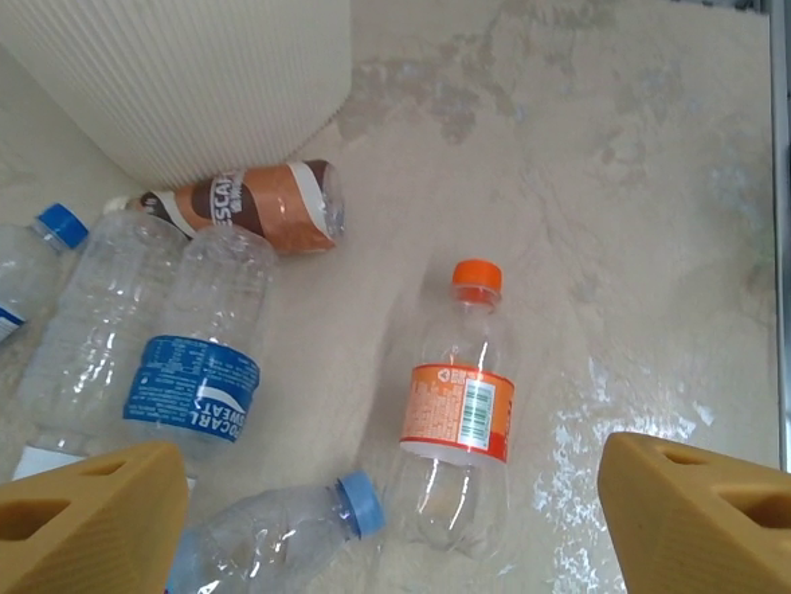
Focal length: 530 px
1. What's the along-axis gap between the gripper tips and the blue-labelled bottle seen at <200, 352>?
16 cm
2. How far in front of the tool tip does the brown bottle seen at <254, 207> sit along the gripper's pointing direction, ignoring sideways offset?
24 cm
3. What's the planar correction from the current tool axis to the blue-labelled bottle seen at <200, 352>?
left by 10 cm and down by 9 cm
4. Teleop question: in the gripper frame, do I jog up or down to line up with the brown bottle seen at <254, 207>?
down
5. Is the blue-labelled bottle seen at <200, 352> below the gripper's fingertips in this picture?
no
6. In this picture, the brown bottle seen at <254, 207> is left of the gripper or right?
left
